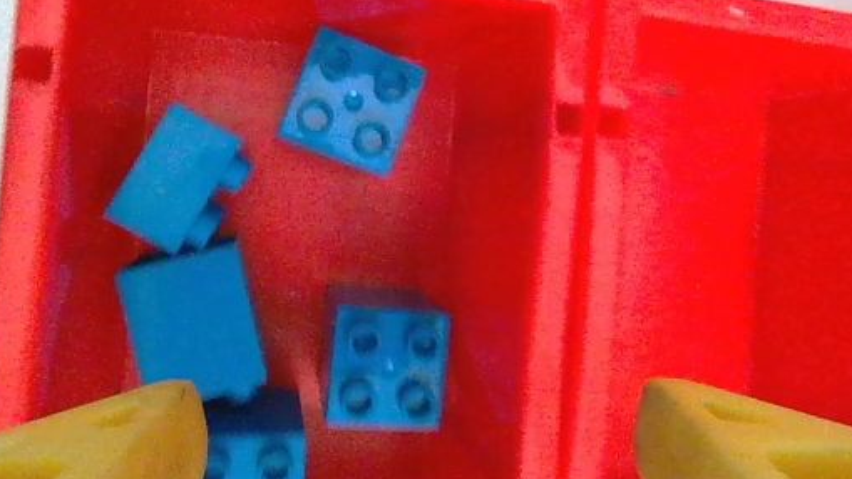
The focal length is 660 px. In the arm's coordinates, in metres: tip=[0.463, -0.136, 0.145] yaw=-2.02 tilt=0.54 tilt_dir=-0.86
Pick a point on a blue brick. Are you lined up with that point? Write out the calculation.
Blue brick: at (186, 305)
Spot straight below the gripper: (346, 314)
Error right in the image ≈ -0.042 m
Error up in the image ≈ 0.003 m
Image right, in the arm's axes = (cos(yaw), sin(yaw)) = (cos(-2.02), sin(-2.02)) = (-0.434, -0.901)
Image up, in the arm's axes = (-sin(yaw), cos(yaw)) = (0.901, -0.434)
Move = error right * image right + error up * image up = -0.042 * (-0.434, -0.901) + 0.003 * (0.901, -0.434) = (0.021, 0.037) m
Goal = tip + move = (0.463, -0.136) + (0.021, 0.037) = (0.484, -0.099) m
Length of the move = sqrt(0.021^2 + 0.037^2) = 0.043 m
Lined up (within 0.02 m)? 0.043 >= 0.02, so no
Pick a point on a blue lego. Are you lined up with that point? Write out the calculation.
Blue lego: at (354, 96)
Spot straight below the gripper: (346, 314)
Error right in the image ≈ 0.002 m
Error up in the image ≈ 0.059 m
Image right, in the arm's axes = (cos(yaw), sin(yaw)) = (cos(-2.02), sin(-2.02)) = (-0.434, -0.901)
Image up, in the arm's axes = (-sin(yaw), cos(yaw)) = (0.901, -0.434)
Move = error right * image right + error up * image up = 0.002 * (-0.434, -0.901) + 0.059 * (0.901, -0.434) = (0.052, -0.027) m
Goal = tip + move = (0.463, -0.136) + (0.052, -0.027) = (0.515, -0.163) m
Length of the move = sqrt(0.052^2 + (-0.027)^2) = 0.059 m
Lined up (within 0.02 m)? 0.059 >= 0.02, so no
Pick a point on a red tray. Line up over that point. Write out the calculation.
Red tray: at (727, 225)
Spot straight below the gripper: (346, 314)
Error right in the image ≈ 0.145 m
Error up in the image ≈ 0.020 m
Image right, in the arm's axes = (cos(yaw), sin(yaw)) = (cos(-2.02), sin(-2.02)) = (-0.434, -0.901)
Image up, in the arm's axes = (-sin(yaw), cos(yaw)) = (0.901, -0.434)
Move = error right * image right + error up * image up = 0.145 * (-0.434, -0.901) + 0.020 * (0.901, -0.434) = (-0.045, -0.139) m
Goal = tip + move = (0.463, -0.136) + (-0.045, -0.139) = (0.418, -0.275) m
Length of the move = sqrt((-0.045)^2 + (-0.139)^2) = 0.146 m
Lined up already (within 0.02 m)? 0.146 >= 0.02, so no
